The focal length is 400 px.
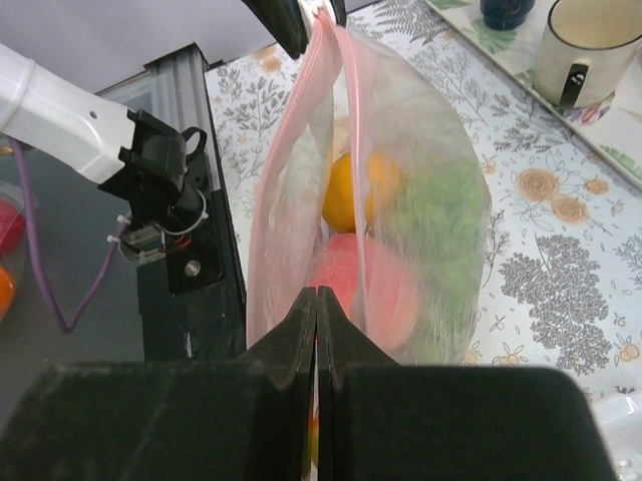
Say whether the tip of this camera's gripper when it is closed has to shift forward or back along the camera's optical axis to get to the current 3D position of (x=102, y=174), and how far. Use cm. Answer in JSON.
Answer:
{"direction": "forward", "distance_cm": 21.3}

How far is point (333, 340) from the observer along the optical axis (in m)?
0.091

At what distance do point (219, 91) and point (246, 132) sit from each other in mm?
104

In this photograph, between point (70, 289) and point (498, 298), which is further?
point (70, 289)

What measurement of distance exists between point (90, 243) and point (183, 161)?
8.57 inches

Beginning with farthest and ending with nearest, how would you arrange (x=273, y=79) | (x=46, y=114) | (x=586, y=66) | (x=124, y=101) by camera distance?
(x=124, y=101), (x=273, y=79), (x=586, y=66), (x=46, y=114)

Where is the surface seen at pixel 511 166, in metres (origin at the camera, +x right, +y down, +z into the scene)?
(0.208, -0.086, 0.429)

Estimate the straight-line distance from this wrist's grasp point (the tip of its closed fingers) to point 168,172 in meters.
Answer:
0.295

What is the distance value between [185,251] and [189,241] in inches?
0.52

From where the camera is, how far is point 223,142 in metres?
0.545

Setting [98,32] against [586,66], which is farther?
[98,32]

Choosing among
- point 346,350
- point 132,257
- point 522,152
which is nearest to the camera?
point 346,350

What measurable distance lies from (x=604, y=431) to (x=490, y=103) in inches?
14.47

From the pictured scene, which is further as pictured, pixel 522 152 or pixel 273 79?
pixel 273 79

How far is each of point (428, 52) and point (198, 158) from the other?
343 millimetres

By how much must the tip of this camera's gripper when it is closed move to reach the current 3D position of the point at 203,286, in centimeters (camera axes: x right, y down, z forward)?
(-13.6, 2.9, 30.8)

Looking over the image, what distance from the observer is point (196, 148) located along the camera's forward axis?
0.528 meters

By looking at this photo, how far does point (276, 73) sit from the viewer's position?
1.895 ft

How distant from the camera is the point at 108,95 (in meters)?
0.659

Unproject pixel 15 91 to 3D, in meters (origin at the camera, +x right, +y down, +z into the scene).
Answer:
(-0.228, -0.115, 0.291)

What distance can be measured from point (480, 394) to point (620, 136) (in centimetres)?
49.8

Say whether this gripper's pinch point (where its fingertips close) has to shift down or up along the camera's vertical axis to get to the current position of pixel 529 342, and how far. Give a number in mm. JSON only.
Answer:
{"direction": "down", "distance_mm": 69}

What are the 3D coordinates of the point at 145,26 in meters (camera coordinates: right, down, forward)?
(-0.270, -0.336, 0.599)

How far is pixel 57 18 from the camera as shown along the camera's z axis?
1.836ft

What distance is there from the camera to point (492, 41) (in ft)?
1.643

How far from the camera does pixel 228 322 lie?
1.424ft

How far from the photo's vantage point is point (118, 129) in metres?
0.355
